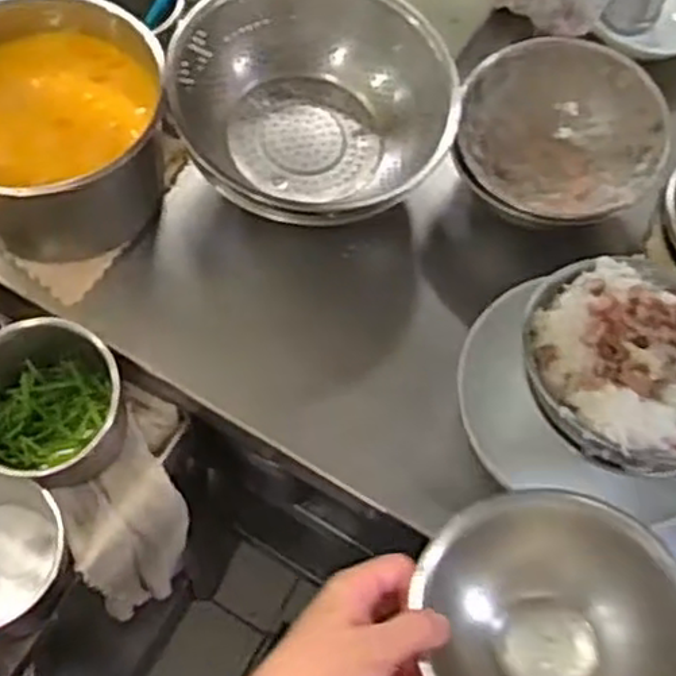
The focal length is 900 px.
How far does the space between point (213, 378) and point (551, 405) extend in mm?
289

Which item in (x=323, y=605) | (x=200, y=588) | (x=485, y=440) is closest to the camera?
(x=323, y=605)

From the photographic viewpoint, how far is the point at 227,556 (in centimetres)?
134.7

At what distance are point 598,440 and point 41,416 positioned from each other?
16.83 inches

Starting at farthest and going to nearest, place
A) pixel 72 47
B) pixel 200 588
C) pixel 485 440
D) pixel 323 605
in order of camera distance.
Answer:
1. pixel 200 588
2. pixel 72 47
3. pixel 485 440
4. pixel 323 605

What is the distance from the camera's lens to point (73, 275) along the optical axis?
734 millimetres

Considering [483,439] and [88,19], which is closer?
[483,439]

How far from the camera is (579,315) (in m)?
0.629

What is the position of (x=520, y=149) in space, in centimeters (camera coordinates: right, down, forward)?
(16.1, -16.8, 81.1)

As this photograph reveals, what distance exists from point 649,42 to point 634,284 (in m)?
0.309

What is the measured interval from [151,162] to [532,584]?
450 mm

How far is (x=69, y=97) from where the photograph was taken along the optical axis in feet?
2.337

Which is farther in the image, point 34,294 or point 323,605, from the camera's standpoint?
point 34,294

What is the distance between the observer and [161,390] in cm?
72.3

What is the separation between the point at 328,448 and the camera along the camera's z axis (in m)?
0.734

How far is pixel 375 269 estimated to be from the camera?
0.778m

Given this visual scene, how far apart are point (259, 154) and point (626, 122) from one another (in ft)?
1.000

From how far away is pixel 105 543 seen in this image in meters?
0.683

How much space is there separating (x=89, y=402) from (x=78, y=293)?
3.58 inches

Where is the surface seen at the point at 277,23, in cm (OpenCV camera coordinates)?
(-5.0, -26.0, 74.2)

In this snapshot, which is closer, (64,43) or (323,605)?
(323,605)

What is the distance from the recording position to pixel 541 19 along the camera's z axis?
2.682 feet

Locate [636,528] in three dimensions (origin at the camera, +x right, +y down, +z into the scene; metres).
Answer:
(0.173, 0.111, 0.534)
